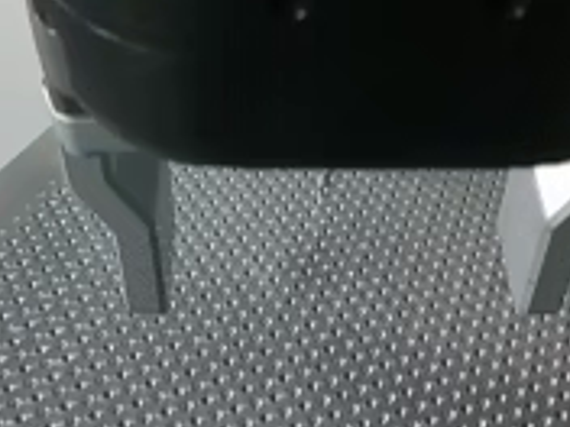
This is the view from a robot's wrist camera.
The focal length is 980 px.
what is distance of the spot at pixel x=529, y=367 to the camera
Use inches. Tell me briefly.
The camera is 27.2 in from the spot at pixel x=529, y=367.
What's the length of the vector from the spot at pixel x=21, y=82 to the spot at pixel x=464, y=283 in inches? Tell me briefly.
roughly 47.0 in
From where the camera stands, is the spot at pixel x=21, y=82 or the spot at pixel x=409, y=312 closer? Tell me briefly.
I'd say the spot at pixel x=409, y=312.
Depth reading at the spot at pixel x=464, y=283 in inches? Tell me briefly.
Close to 30.1 in.
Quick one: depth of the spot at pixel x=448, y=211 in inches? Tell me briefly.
33.4 in from the camera.
